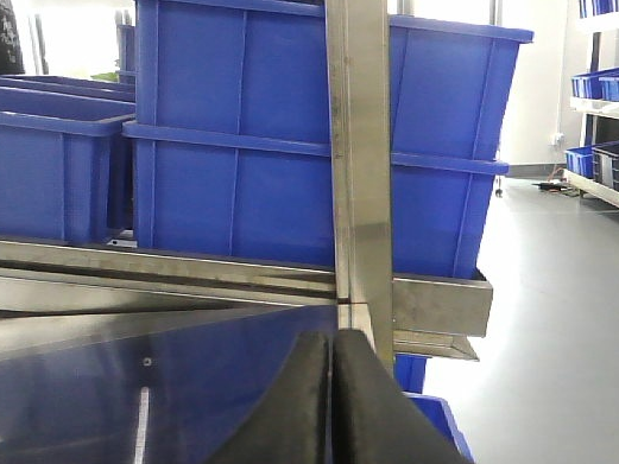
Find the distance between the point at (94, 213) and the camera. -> 0.721 metres
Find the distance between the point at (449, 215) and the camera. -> 0.758 metres
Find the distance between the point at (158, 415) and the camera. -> 0.469 metres
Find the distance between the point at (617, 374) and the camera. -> 2.124 metres
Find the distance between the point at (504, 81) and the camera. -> 0.715 metres
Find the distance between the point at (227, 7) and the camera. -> 0.647 metres
